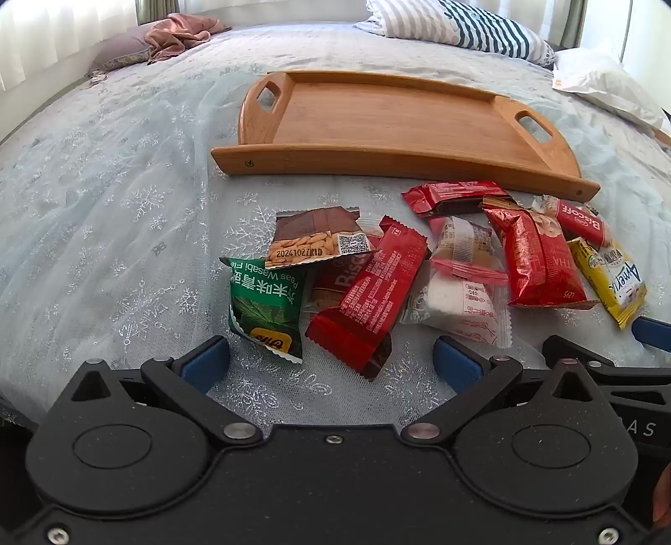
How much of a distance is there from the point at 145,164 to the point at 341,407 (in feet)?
0.924

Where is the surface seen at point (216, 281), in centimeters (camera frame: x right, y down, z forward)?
(-6.8, 1.0, 17.0)

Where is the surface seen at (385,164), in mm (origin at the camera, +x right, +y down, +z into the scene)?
(40, -79, 237)

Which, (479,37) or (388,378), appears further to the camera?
(479,37)

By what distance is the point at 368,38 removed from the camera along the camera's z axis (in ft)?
2.804

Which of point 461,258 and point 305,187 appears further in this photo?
point 305,187

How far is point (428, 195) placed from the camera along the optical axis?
216 millimetres

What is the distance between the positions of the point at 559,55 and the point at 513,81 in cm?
84.7

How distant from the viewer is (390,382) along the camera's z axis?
0.134 metres

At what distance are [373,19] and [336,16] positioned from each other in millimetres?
343

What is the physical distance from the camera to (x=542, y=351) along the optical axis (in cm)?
13.9

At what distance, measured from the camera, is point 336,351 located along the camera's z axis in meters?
0.136

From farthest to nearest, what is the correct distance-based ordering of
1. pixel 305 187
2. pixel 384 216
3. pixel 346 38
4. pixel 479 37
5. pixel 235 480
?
pixel 479 37 → pixel 346 38 → pixel 305 187 → pixel 384 216 → pixel 235 480

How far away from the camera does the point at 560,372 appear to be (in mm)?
71

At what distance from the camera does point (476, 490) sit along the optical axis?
0.133ft

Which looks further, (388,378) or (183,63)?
(183,63)

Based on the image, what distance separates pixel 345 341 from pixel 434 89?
42.2 centimetres

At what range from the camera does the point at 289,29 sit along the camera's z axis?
3.242 feet

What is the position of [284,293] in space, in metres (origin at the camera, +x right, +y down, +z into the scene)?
(-0.024, 0.014, 0.150)

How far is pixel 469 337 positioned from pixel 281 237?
112 millimetres

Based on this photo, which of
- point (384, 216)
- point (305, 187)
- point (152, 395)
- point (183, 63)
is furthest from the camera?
point (183, 63)

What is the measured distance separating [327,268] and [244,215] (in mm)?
86

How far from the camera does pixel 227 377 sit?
0.133 m
